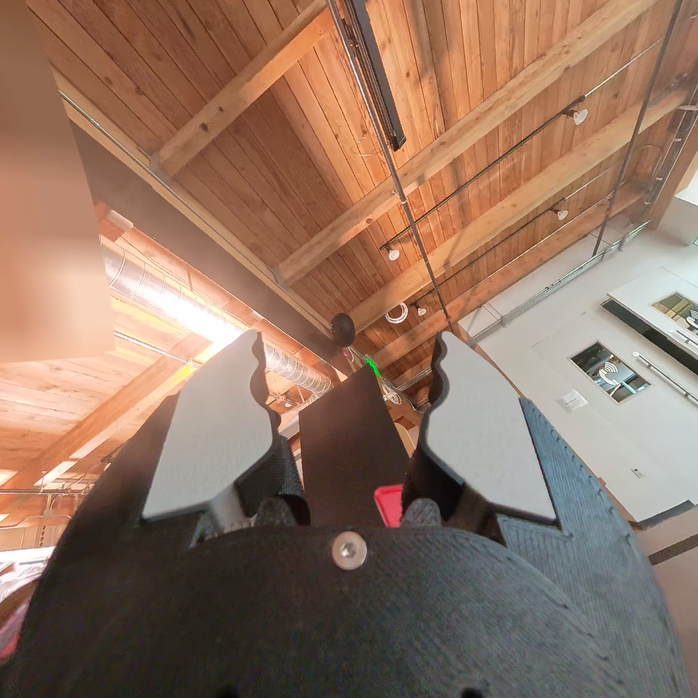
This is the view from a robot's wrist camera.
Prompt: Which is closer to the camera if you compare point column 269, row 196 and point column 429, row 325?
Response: point column 269, row 196

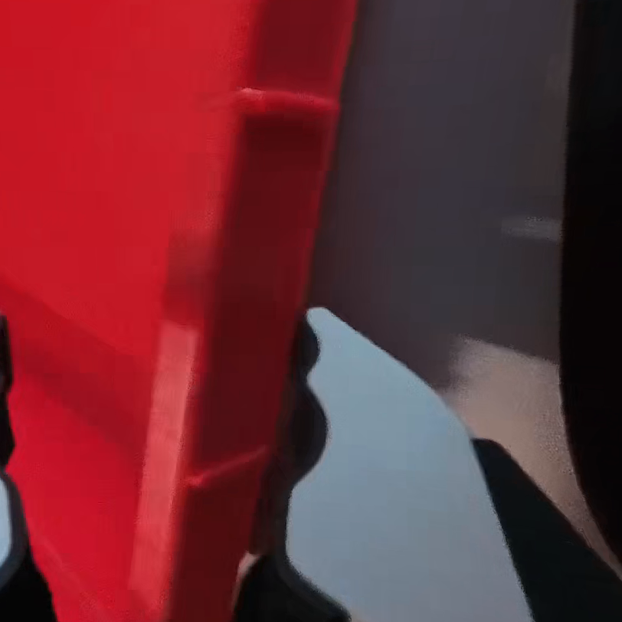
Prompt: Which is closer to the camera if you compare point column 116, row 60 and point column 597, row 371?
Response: point column 597, row 371

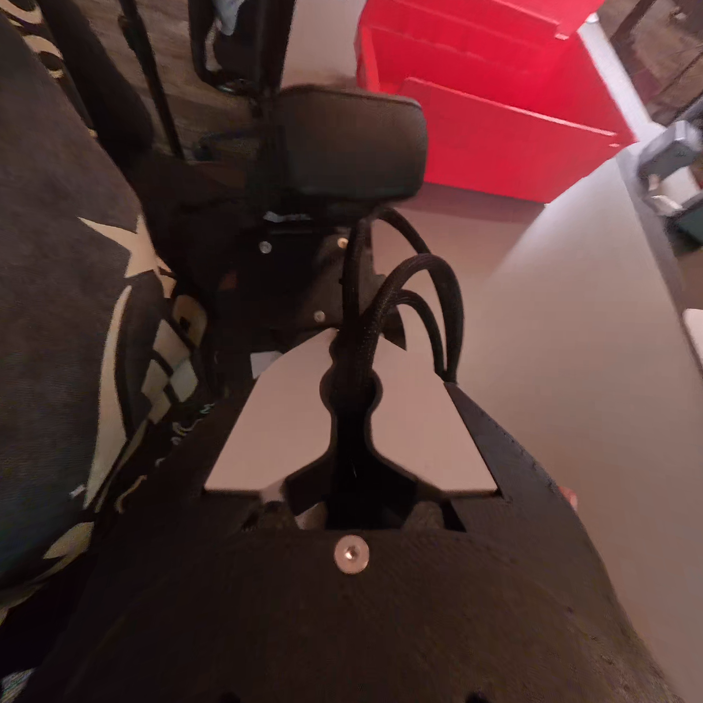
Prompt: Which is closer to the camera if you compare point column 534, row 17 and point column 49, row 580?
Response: point column 49, row 580

